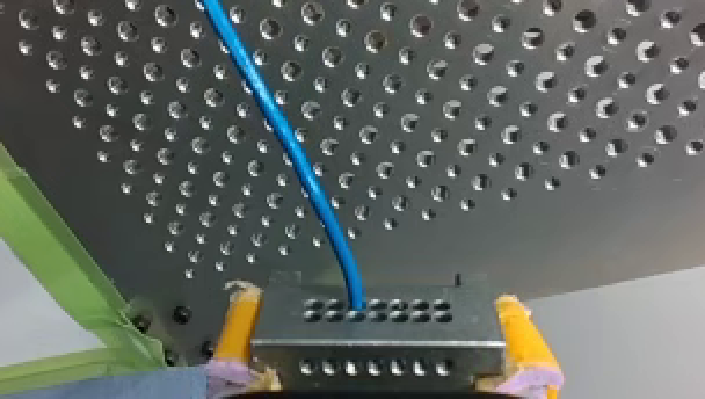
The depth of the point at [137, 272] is 0.39 metres.
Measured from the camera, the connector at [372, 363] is 0.11 metres away.
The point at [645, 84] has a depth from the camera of 0.28 metres.
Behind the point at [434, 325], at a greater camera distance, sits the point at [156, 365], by 0.33 metres.
